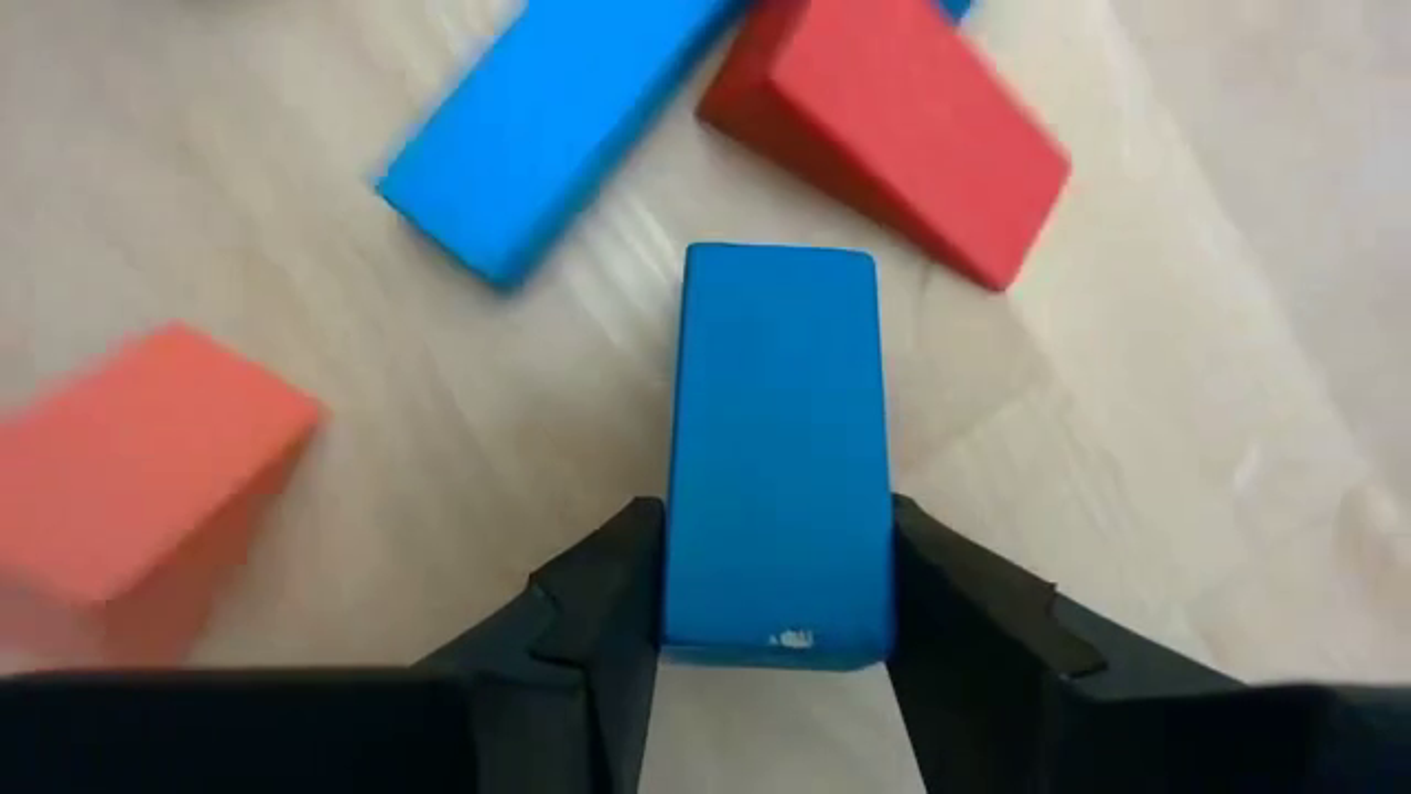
How long is the small blue block at [781, 486] in centimetres? Digits only.
5.8
Check whether the width of the small blue block at [781, 486] is under 1.5 cm.
no
